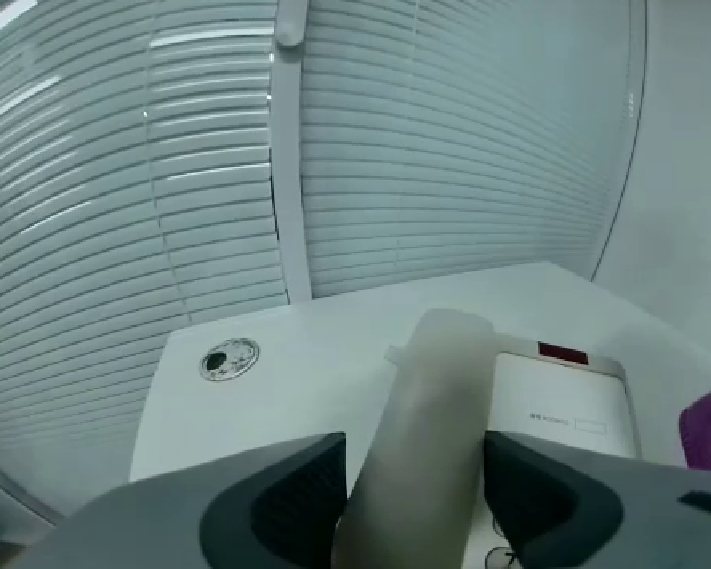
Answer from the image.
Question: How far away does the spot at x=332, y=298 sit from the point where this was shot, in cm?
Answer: 36.6 cm

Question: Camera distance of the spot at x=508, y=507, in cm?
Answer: 5.0 cm

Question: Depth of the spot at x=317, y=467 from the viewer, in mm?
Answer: 66 mm

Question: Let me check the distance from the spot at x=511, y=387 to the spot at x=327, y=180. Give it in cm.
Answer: 32.4 cm

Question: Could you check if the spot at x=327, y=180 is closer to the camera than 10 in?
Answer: no

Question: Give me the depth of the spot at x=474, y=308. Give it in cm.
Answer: 32.1 cm

